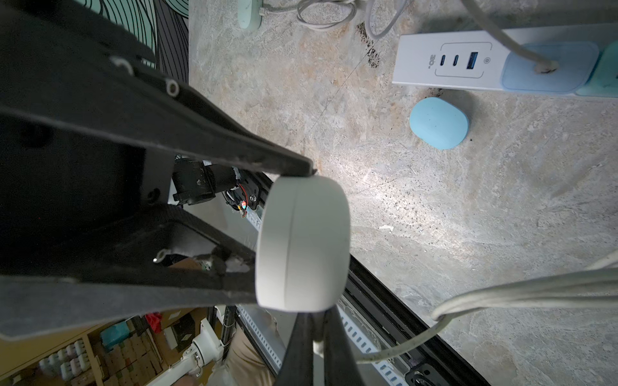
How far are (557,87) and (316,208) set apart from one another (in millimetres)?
185

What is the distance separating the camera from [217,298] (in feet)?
0.249

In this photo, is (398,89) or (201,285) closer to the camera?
(201,285)

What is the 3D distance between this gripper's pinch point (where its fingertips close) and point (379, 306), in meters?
0.314

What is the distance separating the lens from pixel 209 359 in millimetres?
899

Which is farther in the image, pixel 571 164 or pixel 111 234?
pixel 571 164

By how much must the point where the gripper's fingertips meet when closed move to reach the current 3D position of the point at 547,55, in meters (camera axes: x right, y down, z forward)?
(0.148, -0.132, 0.043)

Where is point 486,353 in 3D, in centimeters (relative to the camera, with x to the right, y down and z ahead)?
(21.6, 19.2, 27.3)

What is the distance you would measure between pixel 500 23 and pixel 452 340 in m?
0.347

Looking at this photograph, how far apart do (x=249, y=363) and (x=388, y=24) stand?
3.407 feet

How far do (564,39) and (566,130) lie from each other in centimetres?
7.3

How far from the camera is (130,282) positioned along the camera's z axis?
0.223 ft

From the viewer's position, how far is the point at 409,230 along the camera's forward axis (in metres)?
0.299

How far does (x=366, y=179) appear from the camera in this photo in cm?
32.2

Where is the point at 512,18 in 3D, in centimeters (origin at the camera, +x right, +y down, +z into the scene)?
(17.7, -14.4, 19.4)

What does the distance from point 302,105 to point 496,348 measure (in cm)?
40.8

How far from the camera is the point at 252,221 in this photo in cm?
54.4

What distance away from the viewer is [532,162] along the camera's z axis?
207 millimetres

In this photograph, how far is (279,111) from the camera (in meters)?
0.402

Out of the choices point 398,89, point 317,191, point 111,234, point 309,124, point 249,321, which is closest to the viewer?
point 317,191

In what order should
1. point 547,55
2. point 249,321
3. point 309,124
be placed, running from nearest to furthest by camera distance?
point 547,55 < point 309,124 < point 249,321

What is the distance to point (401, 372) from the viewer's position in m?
0.340

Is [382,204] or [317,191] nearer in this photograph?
[317,191]

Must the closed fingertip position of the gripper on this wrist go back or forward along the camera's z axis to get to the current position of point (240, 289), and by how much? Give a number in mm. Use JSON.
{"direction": "back", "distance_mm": 17}

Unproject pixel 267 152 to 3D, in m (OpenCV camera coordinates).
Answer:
(-0.015, -0.011, 0.069)

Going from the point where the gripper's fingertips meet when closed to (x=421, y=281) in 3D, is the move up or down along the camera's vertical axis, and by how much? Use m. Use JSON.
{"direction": "down", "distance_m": 0.068}

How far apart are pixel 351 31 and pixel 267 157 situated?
0.292 metres
